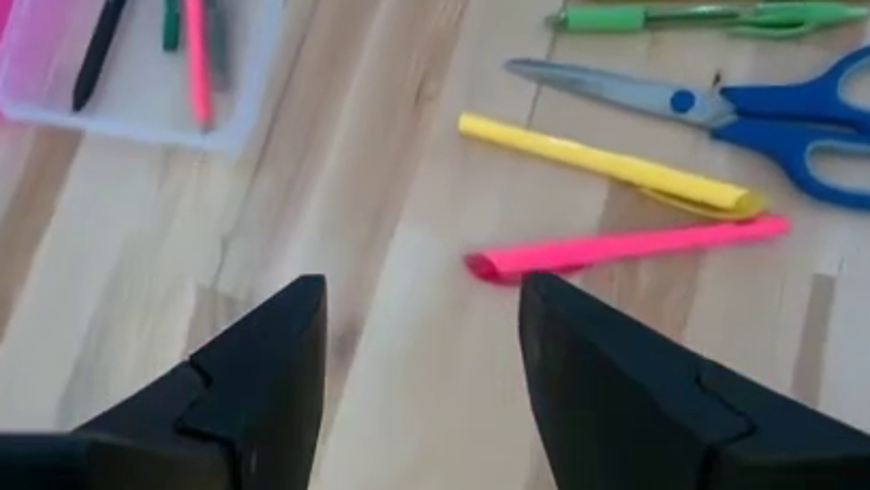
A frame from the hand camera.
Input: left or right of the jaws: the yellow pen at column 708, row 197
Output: That's right.
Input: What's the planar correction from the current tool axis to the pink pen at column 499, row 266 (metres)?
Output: To center the pink pen at column 499, row 266 on the tool axis, the gripper moves 0.049 metres to the right and 0.083 metres down.
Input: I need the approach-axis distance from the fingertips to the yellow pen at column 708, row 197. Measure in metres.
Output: The yellow pen at column 708, row 197 is 0.183 metres ahead.
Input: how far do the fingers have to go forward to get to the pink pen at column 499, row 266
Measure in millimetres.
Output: 181 millimetres more.
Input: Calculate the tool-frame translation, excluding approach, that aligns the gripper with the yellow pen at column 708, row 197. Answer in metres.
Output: The gripper should go 0.139 metres to the right and 0.051 metres down.
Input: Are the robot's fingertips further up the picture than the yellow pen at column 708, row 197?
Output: No.
